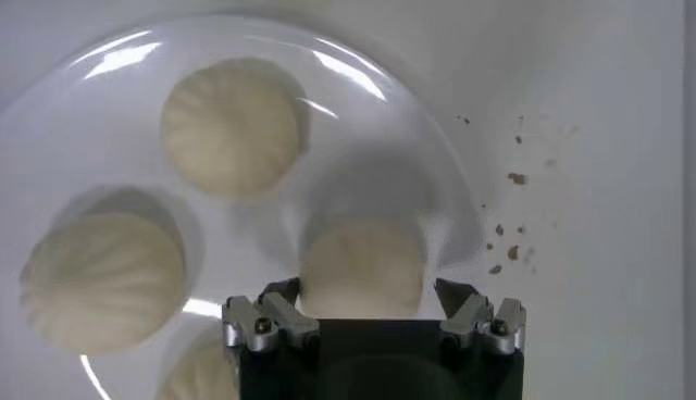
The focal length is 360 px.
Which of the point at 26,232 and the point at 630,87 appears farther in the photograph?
the point at 630,87

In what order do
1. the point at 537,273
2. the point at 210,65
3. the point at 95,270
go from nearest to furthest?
1. the point at 95,270
2. the point at 210,65
3. the point at 537,273

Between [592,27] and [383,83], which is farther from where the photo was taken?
[592,27]

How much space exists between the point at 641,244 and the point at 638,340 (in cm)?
7.4

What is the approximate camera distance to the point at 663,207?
0.28 m

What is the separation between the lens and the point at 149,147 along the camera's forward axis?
22.4cm

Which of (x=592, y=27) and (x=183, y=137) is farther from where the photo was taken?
(x=592, y=27)

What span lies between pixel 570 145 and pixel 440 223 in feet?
0.40

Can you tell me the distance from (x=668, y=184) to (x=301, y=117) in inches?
11.42

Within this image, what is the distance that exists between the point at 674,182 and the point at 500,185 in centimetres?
14.7

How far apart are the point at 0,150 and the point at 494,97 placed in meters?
0.32

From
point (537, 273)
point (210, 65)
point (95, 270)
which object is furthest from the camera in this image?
point (537, 273)

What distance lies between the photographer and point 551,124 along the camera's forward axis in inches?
10.64

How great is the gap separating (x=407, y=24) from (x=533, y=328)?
24.3 cm

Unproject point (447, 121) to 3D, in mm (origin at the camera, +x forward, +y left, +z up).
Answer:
(259, -70, 59)

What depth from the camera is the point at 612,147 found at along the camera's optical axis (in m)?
0.28

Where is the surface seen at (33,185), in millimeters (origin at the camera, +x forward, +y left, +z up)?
(207, 187, 10)

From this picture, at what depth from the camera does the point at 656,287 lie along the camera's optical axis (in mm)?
275

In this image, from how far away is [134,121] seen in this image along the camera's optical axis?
0.22 metres

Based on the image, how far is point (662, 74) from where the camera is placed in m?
0.28

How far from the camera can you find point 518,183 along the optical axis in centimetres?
26.5

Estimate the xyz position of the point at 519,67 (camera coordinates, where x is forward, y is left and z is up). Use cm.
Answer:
(26.8, -12.7, 10.1)

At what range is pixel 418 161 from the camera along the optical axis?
0.805 ft
